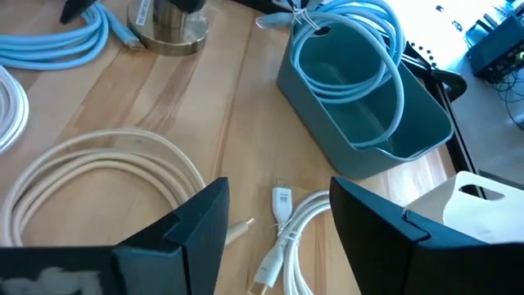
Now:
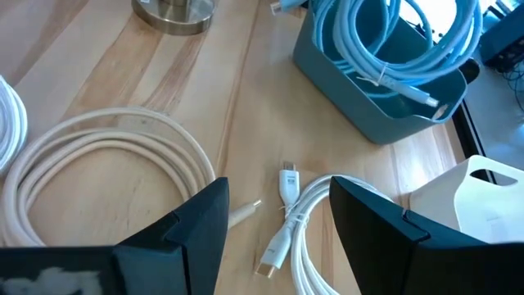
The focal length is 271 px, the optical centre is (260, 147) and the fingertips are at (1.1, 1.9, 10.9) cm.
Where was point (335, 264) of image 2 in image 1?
[327, 283]
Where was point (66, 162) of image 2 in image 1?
[61, 184]
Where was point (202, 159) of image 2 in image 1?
[195, 176]
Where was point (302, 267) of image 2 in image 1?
[295, 285]
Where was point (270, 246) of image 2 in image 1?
[263, 264]
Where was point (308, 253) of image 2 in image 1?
[301, 270]
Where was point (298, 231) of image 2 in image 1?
[290, 249]
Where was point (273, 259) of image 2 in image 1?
[265, 278]
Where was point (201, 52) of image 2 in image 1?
[195, 71]
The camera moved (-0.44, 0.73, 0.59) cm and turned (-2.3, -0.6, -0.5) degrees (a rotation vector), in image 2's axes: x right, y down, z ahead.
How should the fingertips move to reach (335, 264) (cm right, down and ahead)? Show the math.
In image 1: (327, 283)
Lens distortion: small
Corrected for the turn = (327, 283) rotated by (2.3, 0.6, 0.5) degrees = (328, 271)
Parallax in x = 328 − 335 = -7 px, too small to triangulate
Depth ≈ 24.7 cm
Right of the camera ≈ 6.9 cm
Down from the camera ≈ 10.8 cm
From the fingertips = (right, down, depth) − fingertips = (6.9, 10.8, 24.7) − (1.1, 1.9, 10.9) = (5.8, 8.9, 13.8) cm
Between the fingers? no
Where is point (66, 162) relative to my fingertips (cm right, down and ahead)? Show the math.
In image 1: (61, 184)
Lens distortion: small
Corrected for the turn = (61, 184) rotated by (2.3, 0.6, 0.5) degrees = (66, 171)
Parallax in y = 171 − 162 = 9 px, too small to triangulate
Depth ≈ 21.0 cm
Right of the camera ≈ -15.3 cm
Down from the camera ≈ 1.2 cm
From the fingertips = (right, down, depth) − fingertips = (-15.3, 1.2, 21.0) − (1.1, 1.9, 10.9) = (-16.4, -0.7, 10.1) cm
Between the fingers? no
